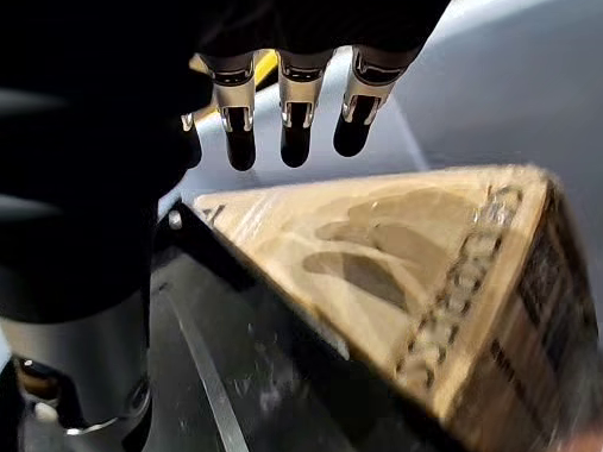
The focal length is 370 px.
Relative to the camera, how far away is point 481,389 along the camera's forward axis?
0.10 m

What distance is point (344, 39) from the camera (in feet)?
0.27

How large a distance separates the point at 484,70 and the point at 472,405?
20.0 cm

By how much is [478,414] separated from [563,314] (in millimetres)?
50

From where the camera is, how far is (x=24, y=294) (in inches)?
2.32

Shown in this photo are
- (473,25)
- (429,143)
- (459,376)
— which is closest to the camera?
(459,376)

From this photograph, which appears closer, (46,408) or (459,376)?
(46,408)

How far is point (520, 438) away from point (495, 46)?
19.6 centimetres

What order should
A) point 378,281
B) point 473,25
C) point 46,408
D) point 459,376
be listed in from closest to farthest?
point 46,408
point 459,376
point 378,281
point 473,25

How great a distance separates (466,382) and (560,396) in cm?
5.4

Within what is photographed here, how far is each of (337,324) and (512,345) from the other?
5.2 centimetres

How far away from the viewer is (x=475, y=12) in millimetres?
211

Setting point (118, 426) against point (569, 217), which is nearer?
point (118, 426)

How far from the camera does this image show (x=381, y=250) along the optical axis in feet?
0.47

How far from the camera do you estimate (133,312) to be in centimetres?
7.4

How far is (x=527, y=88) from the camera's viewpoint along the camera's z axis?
0.23m

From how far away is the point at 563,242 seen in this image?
126 mm

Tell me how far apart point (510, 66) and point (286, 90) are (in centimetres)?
15.7

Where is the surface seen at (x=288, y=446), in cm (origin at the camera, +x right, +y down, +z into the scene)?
(-0.4, 6.7, 11.4)

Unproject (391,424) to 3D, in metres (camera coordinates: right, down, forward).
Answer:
(0.024, 0.053, 0.102)

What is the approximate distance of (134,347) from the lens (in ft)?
0.26

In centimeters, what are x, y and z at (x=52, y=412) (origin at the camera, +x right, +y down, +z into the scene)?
(-5.3, 4.0, 7.7)

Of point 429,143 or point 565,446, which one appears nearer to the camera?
point 565,446
